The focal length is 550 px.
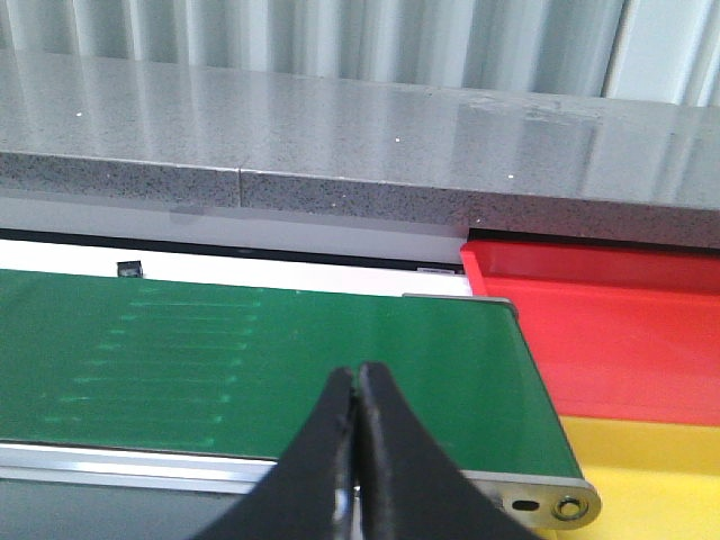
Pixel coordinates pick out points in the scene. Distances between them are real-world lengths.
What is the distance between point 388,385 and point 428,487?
0.033m

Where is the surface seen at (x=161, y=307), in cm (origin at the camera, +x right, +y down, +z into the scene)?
(-12.1, 3.2, 34.6)

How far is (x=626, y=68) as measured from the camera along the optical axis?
939mm

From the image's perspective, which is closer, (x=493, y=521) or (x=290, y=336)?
(x=493, y=521)

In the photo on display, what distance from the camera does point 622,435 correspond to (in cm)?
33.7

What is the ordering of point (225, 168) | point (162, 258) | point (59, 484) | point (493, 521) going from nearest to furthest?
point (493, 521) → point (59, 484) → point (225, 168) → point (162, 258)

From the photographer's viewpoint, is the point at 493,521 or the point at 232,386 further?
the point at 232,386

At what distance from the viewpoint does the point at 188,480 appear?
0.245 metres

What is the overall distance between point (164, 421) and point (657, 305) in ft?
1.501

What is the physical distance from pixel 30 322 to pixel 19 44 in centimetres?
85.7

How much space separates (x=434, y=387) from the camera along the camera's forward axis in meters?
0.294

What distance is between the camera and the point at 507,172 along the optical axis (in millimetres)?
558

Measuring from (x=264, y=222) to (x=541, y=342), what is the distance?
0.281 meters

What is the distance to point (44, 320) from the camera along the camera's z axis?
32.8 centimetres

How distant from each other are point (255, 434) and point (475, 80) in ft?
2.785

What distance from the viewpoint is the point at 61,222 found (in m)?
0.566

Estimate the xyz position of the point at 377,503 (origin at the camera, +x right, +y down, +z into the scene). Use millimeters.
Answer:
(3, 32, 73)

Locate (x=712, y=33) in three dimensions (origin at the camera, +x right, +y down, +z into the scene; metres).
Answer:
(0.582, -0.366, 0.911)

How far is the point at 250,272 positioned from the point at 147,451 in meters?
0.305

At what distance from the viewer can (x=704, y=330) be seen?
49.0 centimetres

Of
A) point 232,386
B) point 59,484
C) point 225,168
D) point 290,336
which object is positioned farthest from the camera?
point 225,168

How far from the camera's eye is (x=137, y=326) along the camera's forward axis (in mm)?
326

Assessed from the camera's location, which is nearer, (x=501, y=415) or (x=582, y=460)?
(x=501, y=415)
